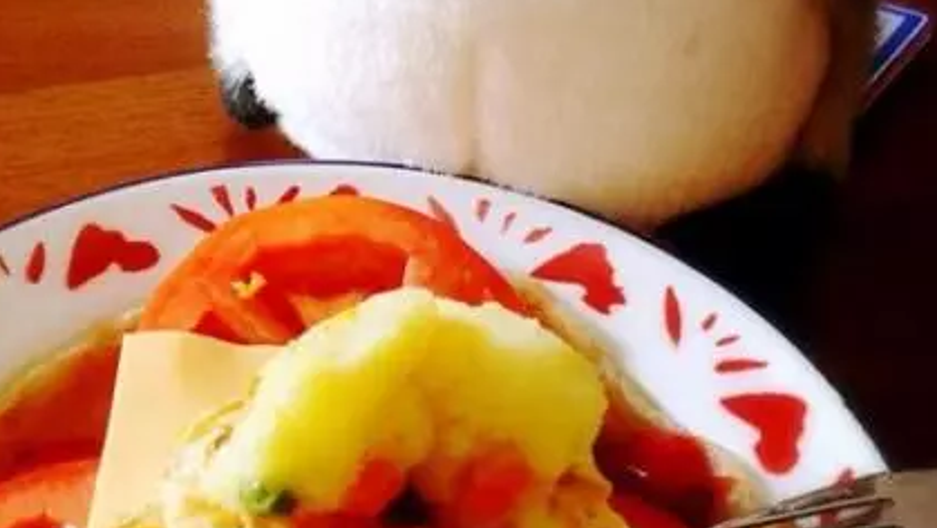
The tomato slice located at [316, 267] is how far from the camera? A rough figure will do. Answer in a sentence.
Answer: Seen from the camera, the tomato slice located at [316, 267] lies at a depth of 52 cm.
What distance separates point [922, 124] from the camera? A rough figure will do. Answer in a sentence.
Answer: The depth of point [922, 124] is 59 cm.
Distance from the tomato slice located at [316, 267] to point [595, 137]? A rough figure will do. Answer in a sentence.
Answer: The distance of point [595, 137] from the tomato slice located at [316, 267] is about 6 cm.
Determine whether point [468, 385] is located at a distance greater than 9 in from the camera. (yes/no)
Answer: yes
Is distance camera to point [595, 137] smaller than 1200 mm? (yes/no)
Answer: yes
